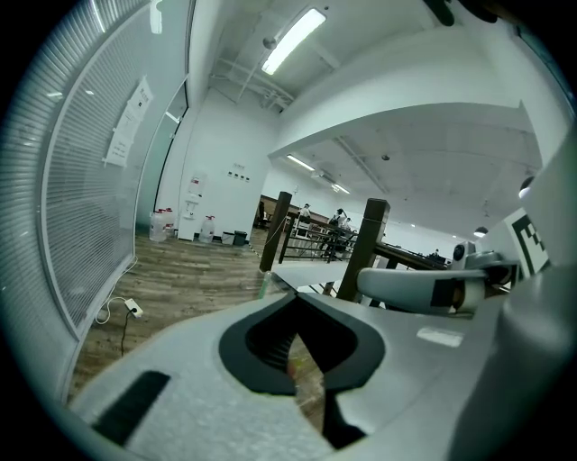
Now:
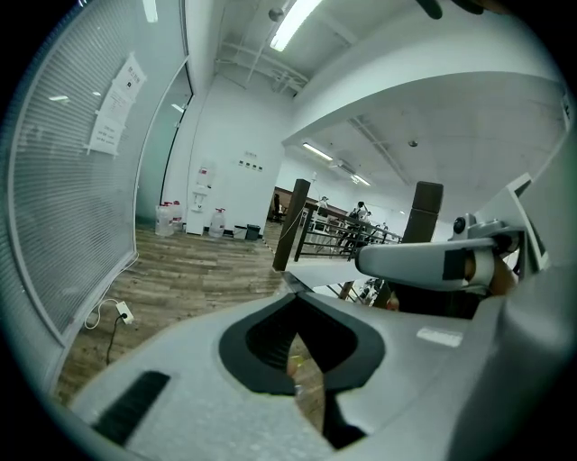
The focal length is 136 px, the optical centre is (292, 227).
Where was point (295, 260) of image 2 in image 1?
[279, 262]
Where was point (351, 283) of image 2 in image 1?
[331, 283]
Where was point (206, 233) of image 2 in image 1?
[196, 239]
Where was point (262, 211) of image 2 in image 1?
[249, 218]
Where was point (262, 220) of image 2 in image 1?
[249, 226]
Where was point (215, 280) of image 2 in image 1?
[210, 280]
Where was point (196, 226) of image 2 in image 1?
[188, 232]
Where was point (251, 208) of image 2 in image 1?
[238, 215]
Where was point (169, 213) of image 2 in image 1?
[162, 220]
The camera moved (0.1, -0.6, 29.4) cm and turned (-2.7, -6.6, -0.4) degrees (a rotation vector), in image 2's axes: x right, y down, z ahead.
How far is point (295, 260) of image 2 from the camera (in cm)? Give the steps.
Same point in image 1: (279, 262)
Lens distortion: small
With the camera's turn undone = (279, 262) rotated by (2.7, 6.6, 0.4) degrees = (295, 255)
Disparity in y = 255 − 260 = -5 px, too small to triangulate
Depth ≈ 213.6 cm
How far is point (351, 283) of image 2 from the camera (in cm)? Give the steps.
Same point in image 1: (331, 283)
Lens distortion: small
With the camera's turn undone = (331, 283) rotated by (2.7, 6.6, 0.4) degrees = (347, 278)
Disparity in y = 278 − 283 = -5 px, too small to triangulate
Depth ≈ 303.6 cm
